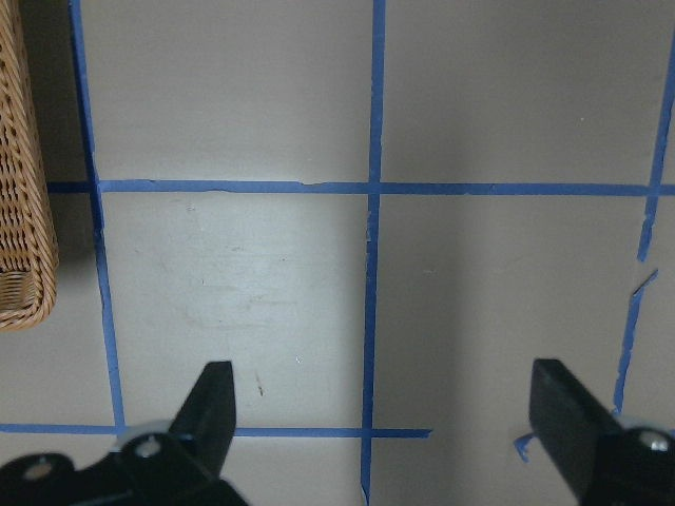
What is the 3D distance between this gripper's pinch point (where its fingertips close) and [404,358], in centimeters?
30.7

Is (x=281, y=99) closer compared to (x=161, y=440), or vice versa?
(x=161, y=440)

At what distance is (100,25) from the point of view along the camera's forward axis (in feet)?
1.265

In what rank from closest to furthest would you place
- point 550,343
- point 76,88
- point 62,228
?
point 76,88 → point 62,228 → point 550,343

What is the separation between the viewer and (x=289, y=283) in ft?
1.440

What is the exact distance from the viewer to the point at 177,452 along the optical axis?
3.85 inches

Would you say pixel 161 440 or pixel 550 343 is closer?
pixel 161 440

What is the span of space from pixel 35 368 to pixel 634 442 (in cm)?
50.5

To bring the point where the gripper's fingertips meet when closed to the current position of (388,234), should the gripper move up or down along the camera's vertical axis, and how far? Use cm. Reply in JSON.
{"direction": "up", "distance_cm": 5.3}

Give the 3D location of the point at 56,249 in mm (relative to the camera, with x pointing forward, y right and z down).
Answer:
(391, -230, -2)

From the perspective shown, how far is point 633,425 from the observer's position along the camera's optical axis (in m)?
0.475

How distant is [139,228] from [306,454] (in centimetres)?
26.6

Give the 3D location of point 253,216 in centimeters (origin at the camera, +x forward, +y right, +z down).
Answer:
(42.4, -7.9, -3.0)

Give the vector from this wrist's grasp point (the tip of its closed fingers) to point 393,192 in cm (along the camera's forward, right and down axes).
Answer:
(26.0, 2.9, -8.9)

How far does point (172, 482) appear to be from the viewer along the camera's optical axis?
3.31 inches

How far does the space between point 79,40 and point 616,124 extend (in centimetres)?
43.8

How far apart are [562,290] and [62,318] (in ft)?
1.481

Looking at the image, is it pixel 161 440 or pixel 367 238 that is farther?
pixel 367 238

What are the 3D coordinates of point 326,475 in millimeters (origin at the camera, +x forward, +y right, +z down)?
(489, -20, 223)

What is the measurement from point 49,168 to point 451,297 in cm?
36.3

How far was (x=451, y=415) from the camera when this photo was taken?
1.549 ft

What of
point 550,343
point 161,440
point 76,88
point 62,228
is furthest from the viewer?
point 550,343

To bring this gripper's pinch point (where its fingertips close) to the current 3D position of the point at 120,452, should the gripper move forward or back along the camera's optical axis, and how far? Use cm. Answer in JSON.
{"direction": "back", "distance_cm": 6.2}

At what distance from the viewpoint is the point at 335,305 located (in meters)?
0.444

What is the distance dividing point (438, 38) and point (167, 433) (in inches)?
14.48

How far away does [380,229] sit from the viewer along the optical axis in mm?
427

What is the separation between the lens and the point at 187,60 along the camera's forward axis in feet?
1.287
